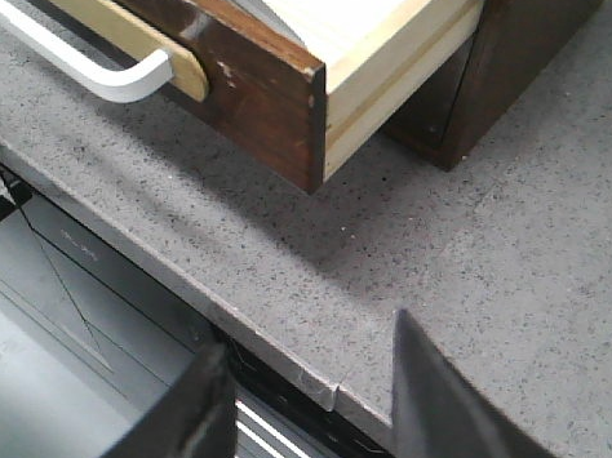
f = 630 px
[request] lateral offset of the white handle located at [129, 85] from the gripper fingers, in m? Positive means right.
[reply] -0.079
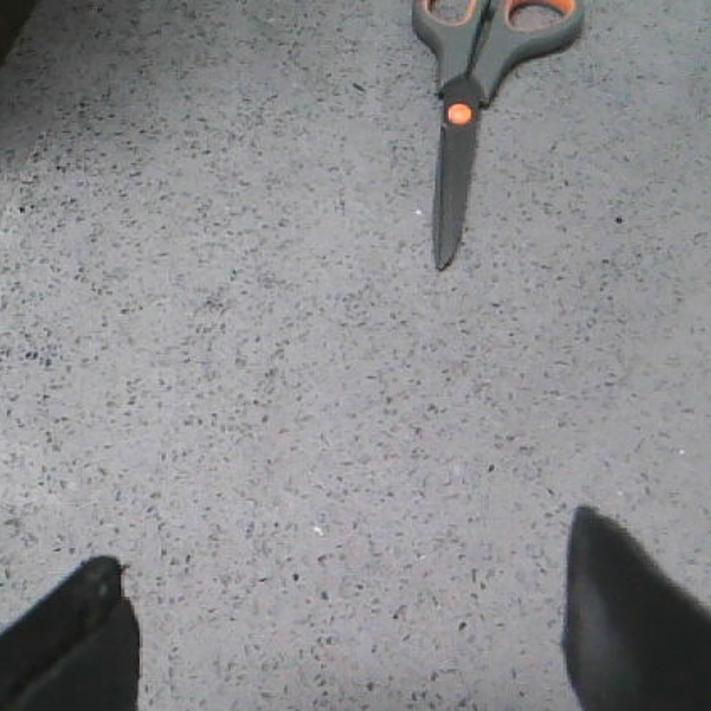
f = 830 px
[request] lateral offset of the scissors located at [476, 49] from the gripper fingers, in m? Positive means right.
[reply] +0.057
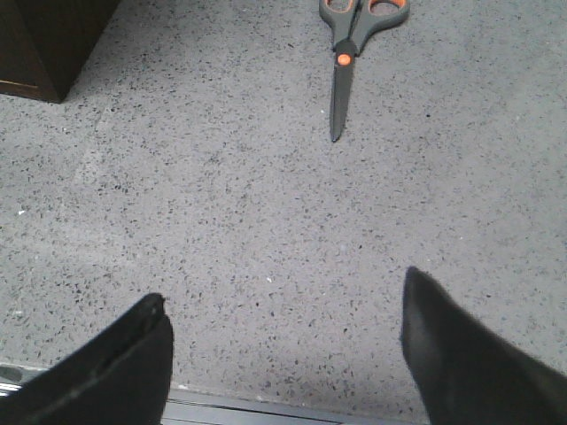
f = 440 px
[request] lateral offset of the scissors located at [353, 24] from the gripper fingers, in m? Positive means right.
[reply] +0.057
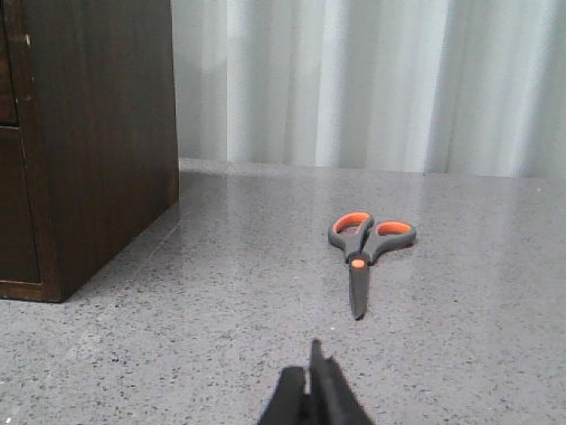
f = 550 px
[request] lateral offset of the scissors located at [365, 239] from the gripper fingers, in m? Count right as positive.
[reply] +0.050
